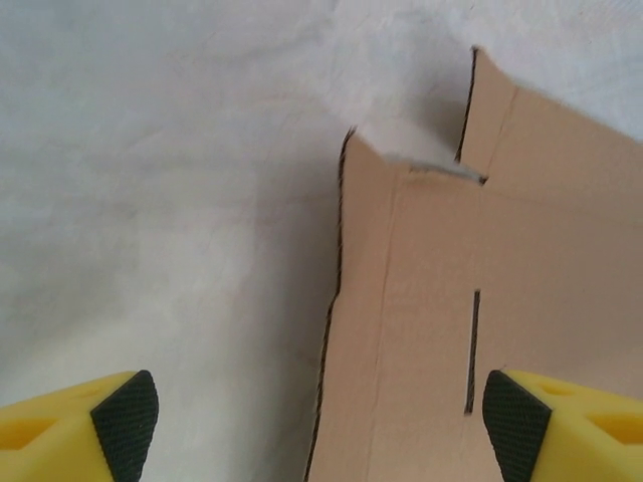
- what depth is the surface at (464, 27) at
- 18.3 centimetres
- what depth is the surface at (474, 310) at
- 18.9 centimetres
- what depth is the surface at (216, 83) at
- 12.6 centimetres
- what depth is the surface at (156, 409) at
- 9.4 centimetres
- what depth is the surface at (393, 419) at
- 16.4 centimetres
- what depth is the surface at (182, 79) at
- 12.0 centimetres
